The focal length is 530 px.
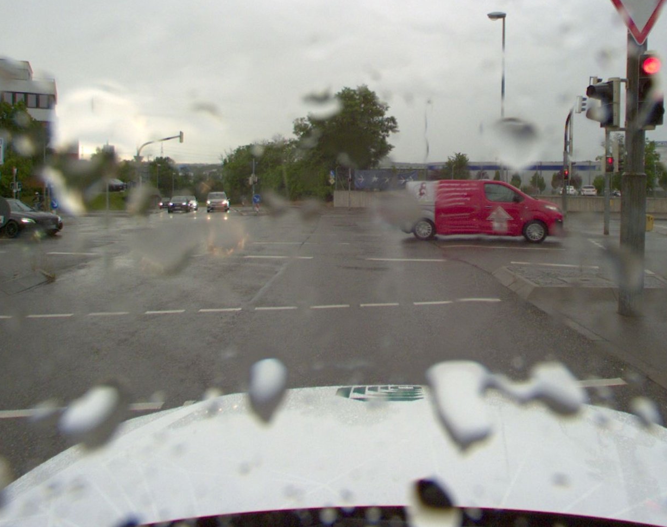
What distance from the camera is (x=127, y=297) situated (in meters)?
7.98

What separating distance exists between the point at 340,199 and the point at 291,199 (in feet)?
92.6

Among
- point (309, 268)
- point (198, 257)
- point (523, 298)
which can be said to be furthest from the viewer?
point (198, 257)

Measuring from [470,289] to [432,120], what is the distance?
3219 centimetres

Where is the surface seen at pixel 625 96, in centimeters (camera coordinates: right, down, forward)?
(353, -197, 589)

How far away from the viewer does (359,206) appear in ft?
147

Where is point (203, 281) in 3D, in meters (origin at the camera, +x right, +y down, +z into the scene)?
(-2.23, 0.27, 9.59)

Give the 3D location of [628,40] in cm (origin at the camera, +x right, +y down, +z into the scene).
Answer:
(356, -262, 578)

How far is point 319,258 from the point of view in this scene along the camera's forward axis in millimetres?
12030

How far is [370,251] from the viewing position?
13157 mm

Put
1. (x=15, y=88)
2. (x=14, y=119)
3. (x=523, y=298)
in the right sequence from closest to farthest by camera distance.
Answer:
(x=523, y=298), (x=14, y=119), (x=15, y=88)

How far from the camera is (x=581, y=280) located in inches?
305

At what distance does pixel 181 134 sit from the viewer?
42270 millimetres

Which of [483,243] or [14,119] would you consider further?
[14,119]

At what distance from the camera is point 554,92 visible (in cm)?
620

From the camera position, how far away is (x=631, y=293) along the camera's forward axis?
618 centimetres

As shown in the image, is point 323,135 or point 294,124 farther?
point 294,124

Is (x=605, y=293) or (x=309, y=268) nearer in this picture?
(x=605, y=293)

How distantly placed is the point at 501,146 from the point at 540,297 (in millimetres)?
13135

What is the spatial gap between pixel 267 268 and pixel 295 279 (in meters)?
1.77

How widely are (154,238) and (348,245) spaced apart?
25.6 feet

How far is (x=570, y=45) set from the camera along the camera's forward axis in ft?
19.6

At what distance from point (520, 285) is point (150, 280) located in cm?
626
